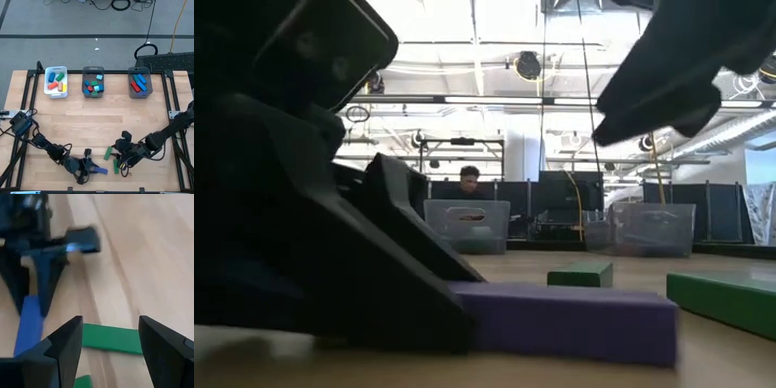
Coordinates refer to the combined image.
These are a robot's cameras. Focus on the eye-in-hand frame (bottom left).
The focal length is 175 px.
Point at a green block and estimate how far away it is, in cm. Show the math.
Pixel: (112, 339)
Opposite edges: (111, 351), (114, 327)
Size in pixels = √((114 - 111)² + (351 - 327)²) = 24 px
Actual size ≈ 2.4 cm
Depth = focal length · actual size / size in pixels = 175 · 2.4 / 24 = 17.5 cm
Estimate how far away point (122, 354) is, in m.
0.186
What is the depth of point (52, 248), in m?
0.203
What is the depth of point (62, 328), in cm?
8.5
